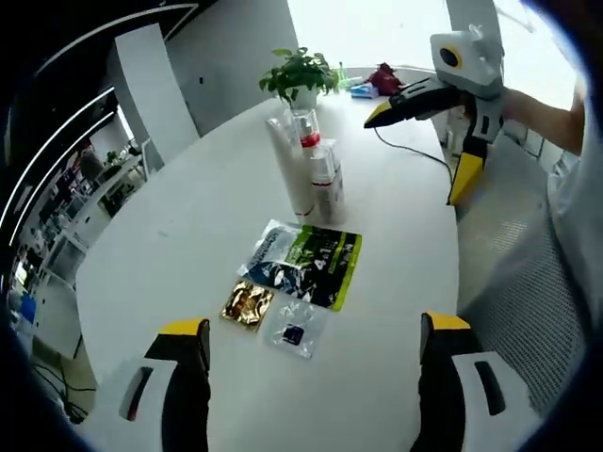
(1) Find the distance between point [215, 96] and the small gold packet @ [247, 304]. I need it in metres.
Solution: 3.295 m
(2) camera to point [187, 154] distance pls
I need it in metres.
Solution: 0.821 m
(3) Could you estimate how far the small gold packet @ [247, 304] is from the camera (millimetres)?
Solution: 252 mm
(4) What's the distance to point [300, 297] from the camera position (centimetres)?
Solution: 24.6 cm
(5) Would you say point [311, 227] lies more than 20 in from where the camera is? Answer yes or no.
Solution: no
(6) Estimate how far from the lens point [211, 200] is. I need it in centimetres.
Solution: 45.3 cm
